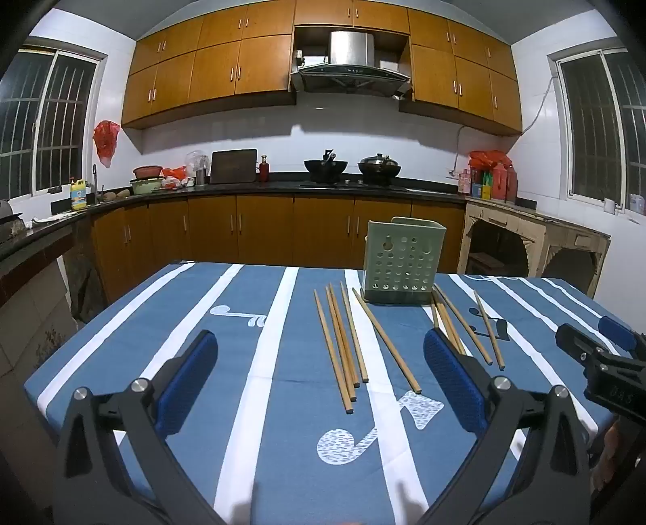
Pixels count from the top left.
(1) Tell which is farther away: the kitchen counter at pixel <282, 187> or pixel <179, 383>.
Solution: The kitchen counter at pixel <282, 187> lies farther out.
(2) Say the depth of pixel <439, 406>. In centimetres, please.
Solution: Maybe 20.9 centimeters.
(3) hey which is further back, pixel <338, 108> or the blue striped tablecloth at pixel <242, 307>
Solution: Pixel <338, 108> lies farther out.
